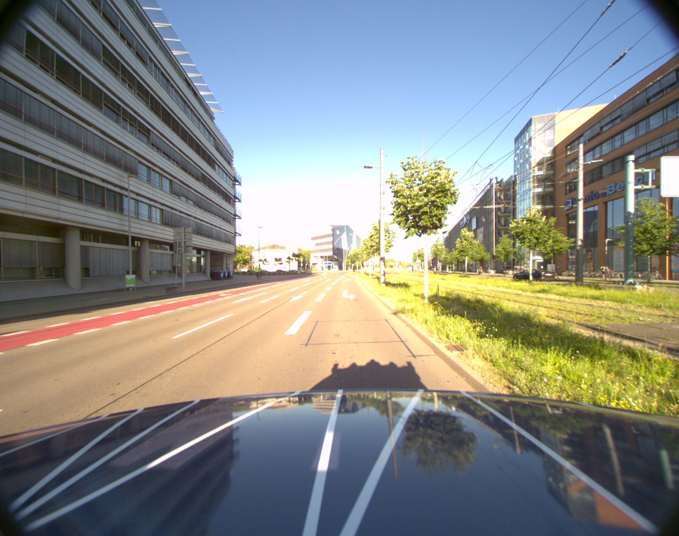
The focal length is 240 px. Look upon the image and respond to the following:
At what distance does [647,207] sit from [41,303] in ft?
146

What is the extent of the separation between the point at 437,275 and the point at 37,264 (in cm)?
4092

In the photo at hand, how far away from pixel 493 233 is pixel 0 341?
72288 millimetres

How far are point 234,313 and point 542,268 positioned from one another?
2324 inches

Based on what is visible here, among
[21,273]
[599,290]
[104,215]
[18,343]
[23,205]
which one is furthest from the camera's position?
[104,215]

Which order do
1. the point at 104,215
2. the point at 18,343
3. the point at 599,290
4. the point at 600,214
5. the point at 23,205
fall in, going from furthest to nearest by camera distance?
1. the point at 600,214
2. the point at 104,215
3. the point at 599,290
4. the point at 23,205
5. the point at 18,343

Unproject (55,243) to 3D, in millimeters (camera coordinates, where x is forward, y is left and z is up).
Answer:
(14134, 16899, 1625)

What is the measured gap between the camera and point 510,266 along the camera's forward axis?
190 feet

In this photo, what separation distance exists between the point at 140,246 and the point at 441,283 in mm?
28104

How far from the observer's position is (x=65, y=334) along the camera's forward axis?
23.1ft

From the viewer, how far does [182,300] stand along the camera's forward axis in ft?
48.9

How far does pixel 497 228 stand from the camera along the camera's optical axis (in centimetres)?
6201

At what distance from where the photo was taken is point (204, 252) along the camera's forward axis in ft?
107

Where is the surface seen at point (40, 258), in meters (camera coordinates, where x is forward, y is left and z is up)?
(13.44, 16.92, 0.66)

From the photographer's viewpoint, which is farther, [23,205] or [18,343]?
[23,205]

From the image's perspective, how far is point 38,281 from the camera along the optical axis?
13.3m

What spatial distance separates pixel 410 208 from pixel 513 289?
1455 cm

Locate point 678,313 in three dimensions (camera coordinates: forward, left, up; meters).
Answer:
(8.74, -12.38, -1.59)

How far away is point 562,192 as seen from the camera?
1630 inches

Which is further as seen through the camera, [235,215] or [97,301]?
[235,215]

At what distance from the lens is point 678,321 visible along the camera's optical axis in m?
7.41

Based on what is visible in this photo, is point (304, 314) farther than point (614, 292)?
No

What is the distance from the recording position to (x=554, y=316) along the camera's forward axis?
28.5ft
